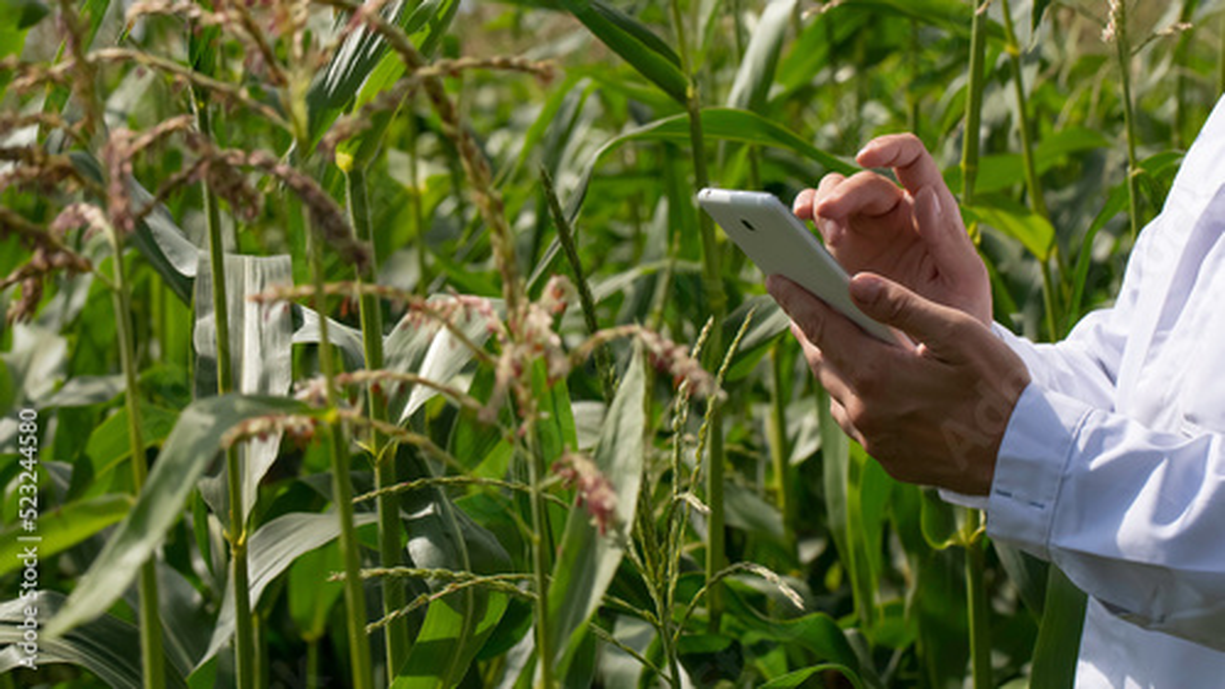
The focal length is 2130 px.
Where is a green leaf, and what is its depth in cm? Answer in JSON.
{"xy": [711, 131], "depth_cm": 176.6}
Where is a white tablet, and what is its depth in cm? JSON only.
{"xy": [787, 251], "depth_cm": 144.8}
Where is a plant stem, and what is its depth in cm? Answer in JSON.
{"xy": [378, 440], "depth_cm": 147.2}
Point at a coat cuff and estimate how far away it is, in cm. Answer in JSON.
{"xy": [1032, 469], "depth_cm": 138.8}
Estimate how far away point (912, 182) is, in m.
1.604
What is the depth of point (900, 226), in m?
1.641
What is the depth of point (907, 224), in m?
1.640
